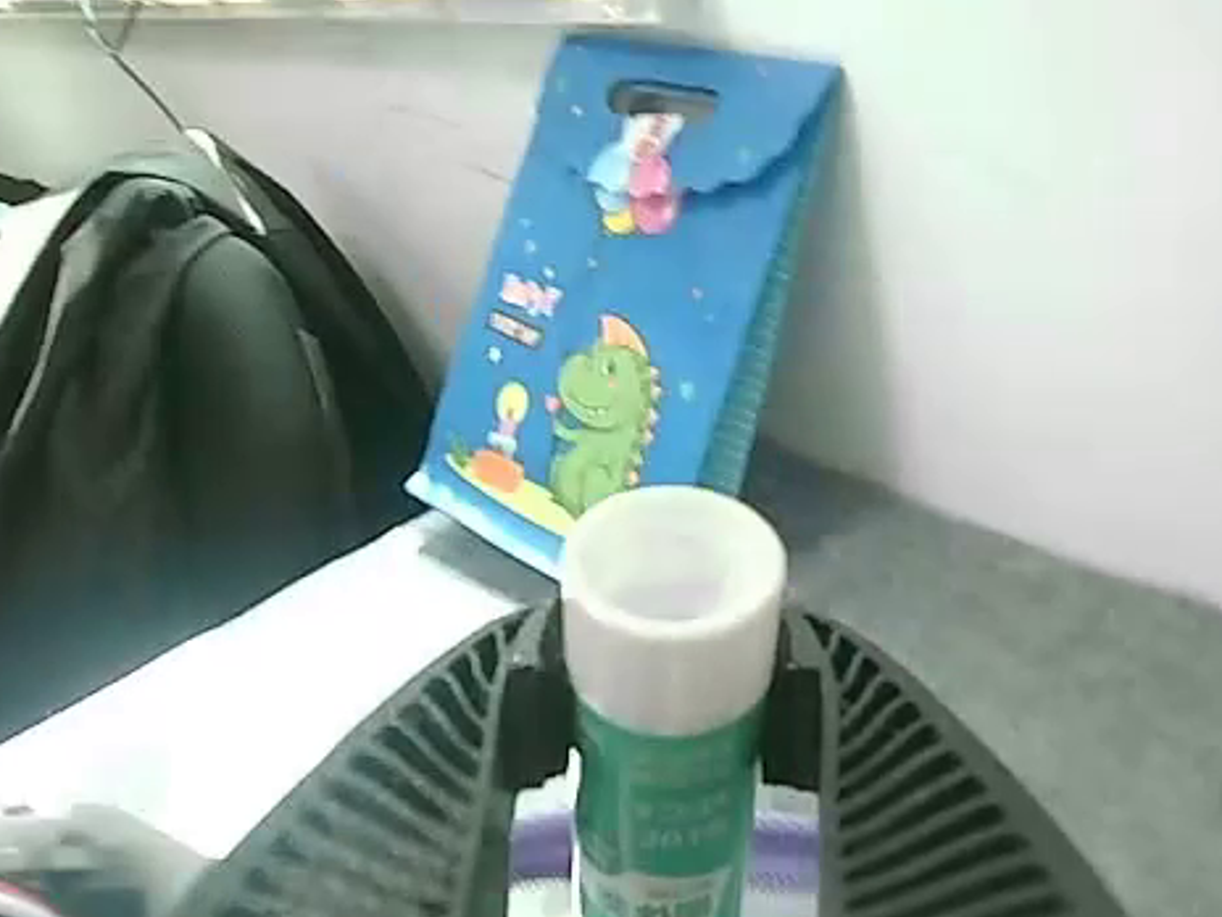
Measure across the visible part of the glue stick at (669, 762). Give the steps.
Physical size: about 1.8 cm
Edges: (580, 762), (759, 762)
Size in pixels = 759 - 580 = 179 px
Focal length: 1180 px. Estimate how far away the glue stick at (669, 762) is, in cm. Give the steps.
Distance from the camera = focal length * physical size / size in pixels = 1180 * 1.8 / 179 = 11.9 cm
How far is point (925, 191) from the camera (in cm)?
53.4
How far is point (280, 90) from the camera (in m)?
0.945
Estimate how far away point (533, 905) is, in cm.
41.7
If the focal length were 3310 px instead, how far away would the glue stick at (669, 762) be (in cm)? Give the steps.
Distance from the camera = focal length * physical size / size in pixels = 3310 * 1.8 / 179 = 33.3 cm
